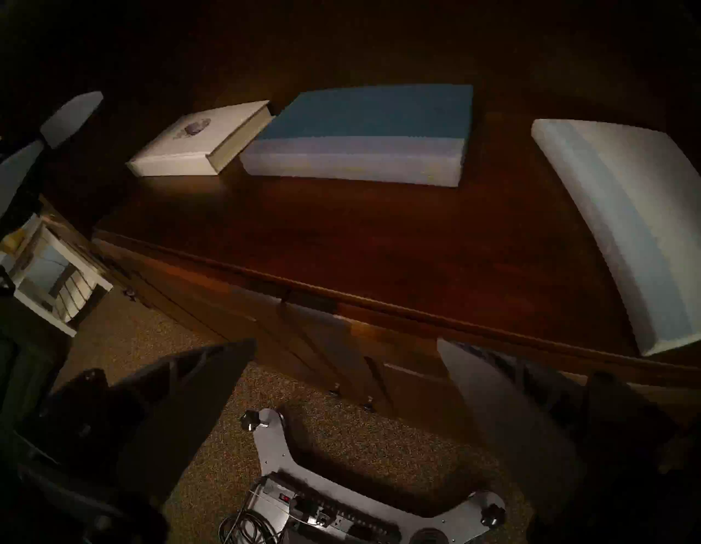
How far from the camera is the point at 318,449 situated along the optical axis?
2.584ft

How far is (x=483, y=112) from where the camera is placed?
29.8cm

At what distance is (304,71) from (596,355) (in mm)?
437

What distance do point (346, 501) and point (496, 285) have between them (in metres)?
0.750

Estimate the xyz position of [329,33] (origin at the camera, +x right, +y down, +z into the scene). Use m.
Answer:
(-0.020, -0.289, 0.286)

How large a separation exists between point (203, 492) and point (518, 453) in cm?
110.1

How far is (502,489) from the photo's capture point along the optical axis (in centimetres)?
61.1

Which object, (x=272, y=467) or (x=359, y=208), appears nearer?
(x=359, y=208)

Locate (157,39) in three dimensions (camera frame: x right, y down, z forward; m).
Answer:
(-0.319, -0.390, 0.343)

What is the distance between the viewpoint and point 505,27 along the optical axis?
21.6cm

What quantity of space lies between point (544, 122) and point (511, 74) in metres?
0.076

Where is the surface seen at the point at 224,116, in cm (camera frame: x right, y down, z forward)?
(-19.4, -24.5, 39.5)

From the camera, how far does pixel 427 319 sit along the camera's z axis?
17.3 cm

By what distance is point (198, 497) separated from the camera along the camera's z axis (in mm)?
729

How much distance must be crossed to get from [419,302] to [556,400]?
0.119m

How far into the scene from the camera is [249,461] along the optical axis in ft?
2.583

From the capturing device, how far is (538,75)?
240 mm

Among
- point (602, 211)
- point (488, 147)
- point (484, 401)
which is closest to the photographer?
point (484, 401)

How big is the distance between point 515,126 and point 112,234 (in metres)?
0.533

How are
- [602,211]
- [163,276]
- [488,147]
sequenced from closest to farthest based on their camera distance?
[602,211] < [488,147] < [163,276]

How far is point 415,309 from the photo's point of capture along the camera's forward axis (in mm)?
175

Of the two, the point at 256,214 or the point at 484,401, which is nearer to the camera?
the point at 484,401

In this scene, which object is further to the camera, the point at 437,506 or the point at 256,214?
the point at 437,506
